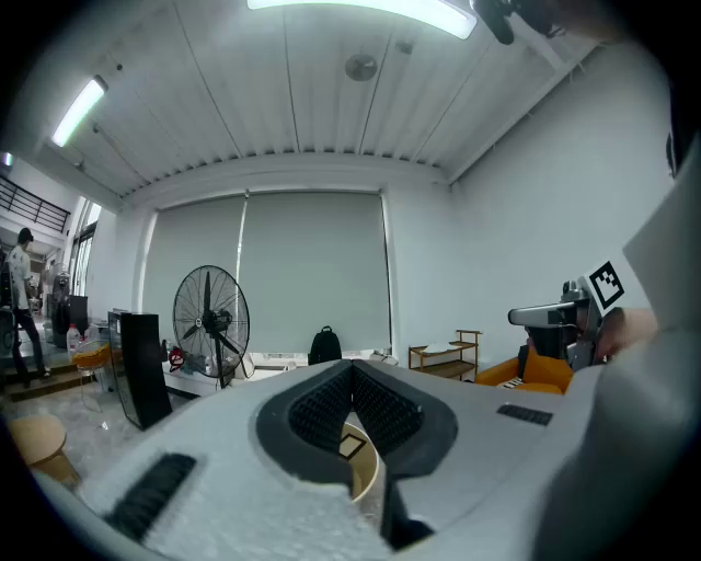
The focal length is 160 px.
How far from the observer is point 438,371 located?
1.357m

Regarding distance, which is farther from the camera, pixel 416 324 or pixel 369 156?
pixel 369 156

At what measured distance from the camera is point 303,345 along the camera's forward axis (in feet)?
5.522

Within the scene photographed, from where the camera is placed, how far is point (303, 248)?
6.067ft

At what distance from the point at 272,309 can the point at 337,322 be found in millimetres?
740

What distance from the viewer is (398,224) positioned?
71.89 inches

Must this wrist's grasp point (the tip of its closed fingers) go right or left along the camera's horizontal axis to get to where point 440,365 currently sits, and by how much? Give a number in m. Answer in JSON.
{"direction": "right", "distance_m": 0.959}

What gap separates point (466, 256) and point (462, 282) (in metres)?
0.359

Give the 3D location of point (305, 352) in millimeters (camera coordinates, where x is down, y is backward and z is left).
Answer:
(797, -1674, 481)

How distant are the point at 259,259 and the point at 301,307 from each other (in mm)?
758

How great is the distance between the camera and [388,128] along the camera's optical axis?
4.630ft

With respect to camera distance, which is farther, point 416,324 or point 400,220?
point 400,220

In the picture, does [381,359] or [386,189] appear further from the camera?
[386,189]

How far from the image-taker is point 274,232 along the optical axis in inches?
72.40

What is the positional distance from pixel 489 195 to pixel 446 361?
1.993 meters

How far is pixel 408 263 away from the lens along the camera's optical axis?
1.759 meters

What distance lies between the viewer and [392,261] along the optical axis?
72.23 inches

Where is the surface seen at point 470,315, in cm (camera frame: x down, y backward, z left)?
(44.8, -176.0, -150.3)

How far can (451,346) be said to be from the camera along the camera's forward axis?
138.5 cm

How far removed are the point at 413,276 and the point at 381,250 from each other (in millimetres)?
502

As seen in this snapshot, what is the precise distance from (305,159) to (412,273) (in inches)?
73.38

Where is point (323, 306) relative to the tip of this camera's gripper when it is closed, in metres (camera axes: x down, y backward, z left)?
(0.245, -1.664, 0.289)

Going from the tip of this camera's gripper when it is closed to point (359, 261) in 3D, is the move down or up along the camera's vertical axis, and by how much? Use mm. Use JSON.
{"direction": "up", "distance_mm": 260}

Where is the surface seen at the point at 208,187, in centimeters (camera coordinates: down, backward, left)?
(-123.8, -166.3, 190.7)

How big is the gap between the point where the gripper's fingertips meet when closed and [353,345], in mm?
1780
